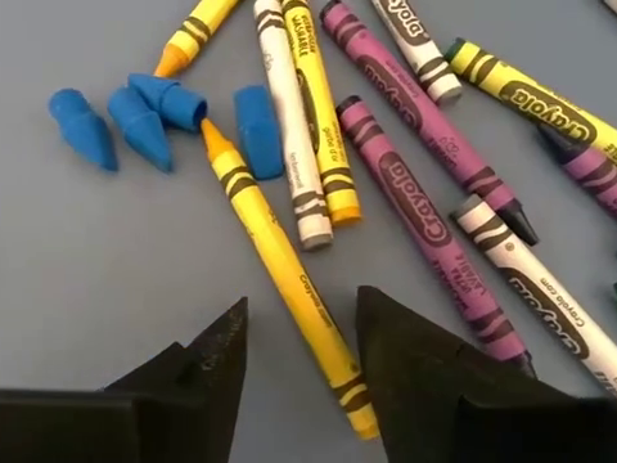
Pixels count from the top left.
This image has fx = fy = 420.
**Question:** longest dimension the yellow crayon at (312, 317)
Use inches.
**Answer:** 3.7 inches

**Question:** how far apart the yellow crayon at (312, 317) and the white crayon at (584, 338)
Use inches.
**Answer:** 2.7 inches

